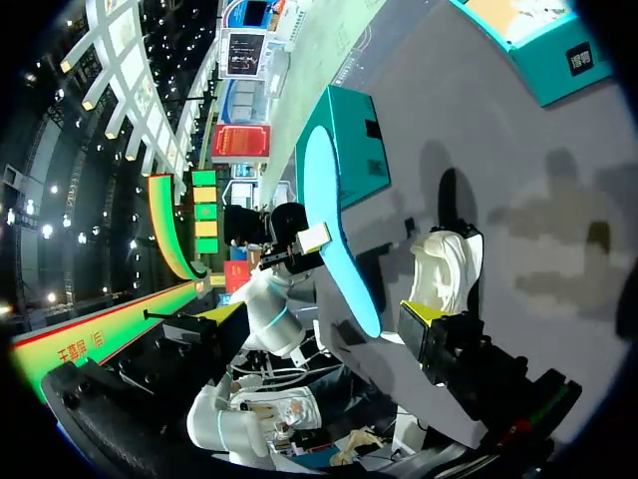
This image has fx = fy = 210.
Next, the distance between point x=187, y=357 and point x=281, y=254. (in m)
Roughly 0.242 m
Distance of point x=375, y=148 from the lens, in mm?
Roughly 498 mm
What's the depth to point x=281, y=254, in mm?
Roughly 296 mm
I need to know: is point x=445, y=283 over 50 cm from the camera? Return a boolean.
False
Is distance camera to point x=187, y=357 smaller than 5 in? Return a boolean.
True
